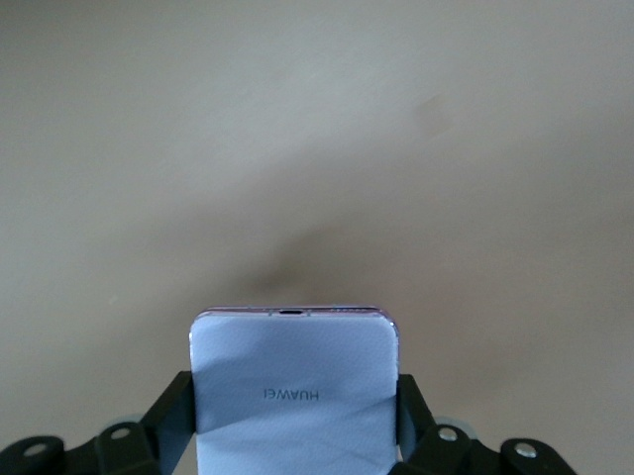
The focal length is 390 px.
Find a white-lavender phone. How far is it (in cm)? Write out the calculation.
Pixel: (295, 383)
Opposite edges: (194, 390), (395, 390)
Size in pixels = 395 - 194 = 201 px
Real size: about 7.3 cm
Depth = focal length * real size / size in pixels = 390 * 7.3 / 201 = 14.2 cm
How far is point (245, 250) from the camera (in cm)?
33.1
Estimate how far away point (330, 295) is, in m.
0.35
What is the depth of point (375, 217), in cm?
33.2
